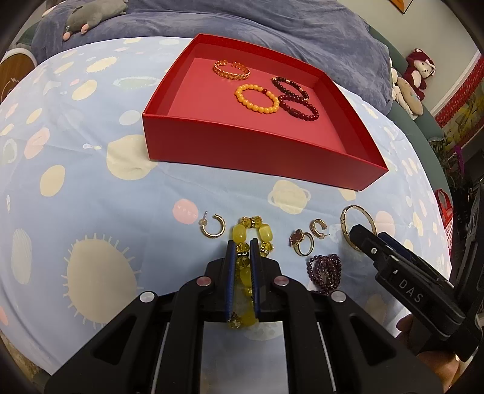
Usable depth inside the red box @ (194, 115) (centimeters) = 4.8
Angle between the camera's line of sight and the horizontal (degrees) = 58
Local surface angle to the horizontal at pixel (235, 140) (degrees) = 88
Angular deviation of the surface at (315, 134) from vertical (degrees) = 89
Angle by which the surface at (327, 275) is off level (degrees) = 2
